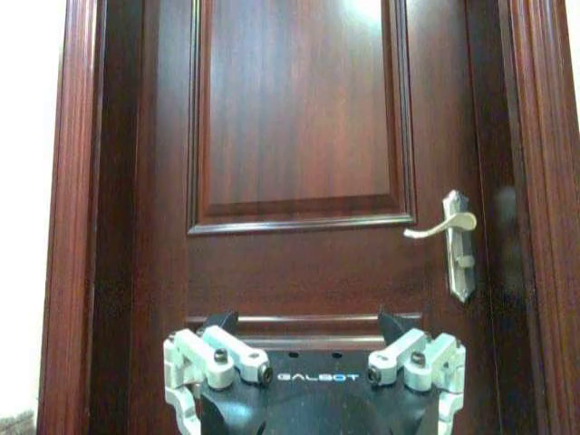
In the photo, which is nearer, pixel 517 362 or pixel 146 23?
pixel 517 362

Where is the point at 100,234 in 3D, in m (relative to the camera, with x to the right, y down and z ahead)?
(-0.349, 0.018, 0.527)

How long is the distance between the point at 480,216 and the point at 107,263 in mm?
677

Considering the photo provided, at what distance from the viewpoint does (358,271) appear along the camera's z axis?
0.552m

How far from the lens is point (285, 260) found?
1.878ft

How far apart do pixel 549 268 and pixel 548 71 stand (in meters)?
0.215

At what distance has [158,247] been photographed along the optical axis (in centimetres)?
60.8

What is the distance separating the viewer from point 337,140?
0.582m

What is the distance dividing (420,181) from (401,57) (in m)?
0.189

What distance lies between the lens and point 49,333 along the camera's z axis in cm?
50.6

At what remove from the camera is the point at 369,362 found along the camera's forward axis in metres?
0.135

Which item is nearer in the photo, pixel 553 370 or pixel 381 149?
pixel 553 370

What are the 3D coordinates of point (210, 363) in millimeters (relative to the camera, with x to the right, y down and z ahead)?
(-41, 52, 143)

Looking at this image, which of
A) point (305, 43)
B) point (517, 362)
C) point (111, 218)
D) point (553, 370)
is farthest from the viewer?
point (305, 43)

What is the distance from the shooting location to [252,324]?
1.867 ft

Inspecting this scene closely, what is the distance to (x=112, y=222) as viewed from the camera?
0.557 meters

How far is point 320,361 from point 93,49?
612mm

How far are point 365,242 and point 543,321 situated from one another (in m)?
0.267

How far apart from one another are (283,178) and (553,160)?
42.4cm

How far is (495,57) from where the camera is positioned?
0.491 meters

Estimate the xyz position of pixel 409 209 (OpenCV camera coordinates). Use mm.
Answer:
(211, -16, 551)

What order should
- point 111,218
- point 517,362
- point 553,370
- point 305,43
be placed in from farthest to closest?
point 305,43 > point 111,218 > point 517,362 > point 553,370
